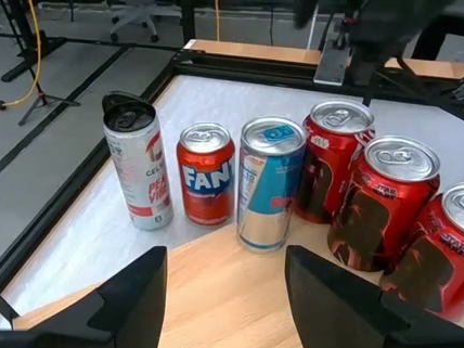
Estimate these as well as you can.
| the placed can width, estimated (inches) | 2.1 |
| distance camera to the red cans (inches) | 10.4 |
